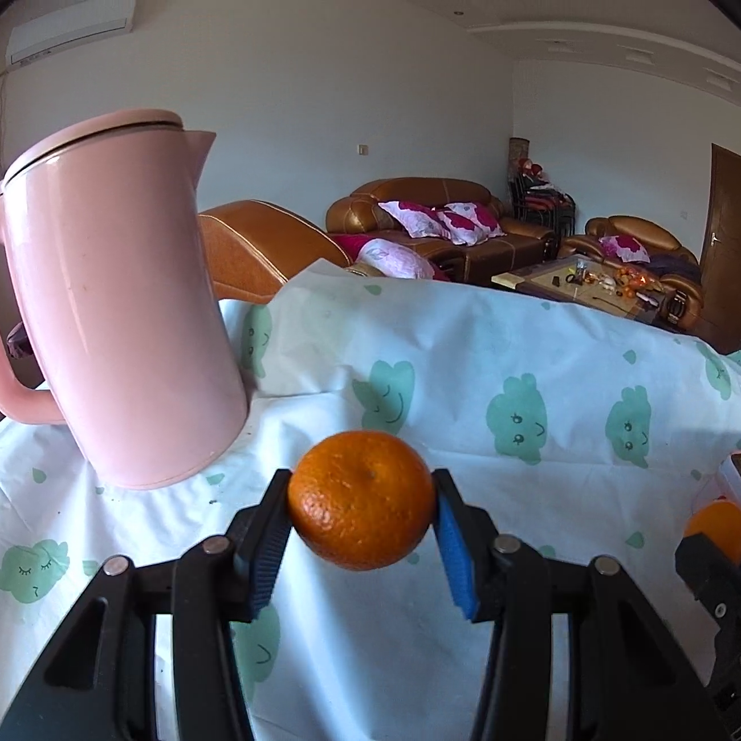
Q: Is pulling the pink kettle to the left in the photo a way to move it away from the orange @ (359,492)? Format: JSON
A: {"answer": "yes"}
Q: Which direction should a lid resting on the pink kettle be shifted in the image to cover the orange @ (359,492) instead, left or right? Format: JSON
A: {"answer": "right"}
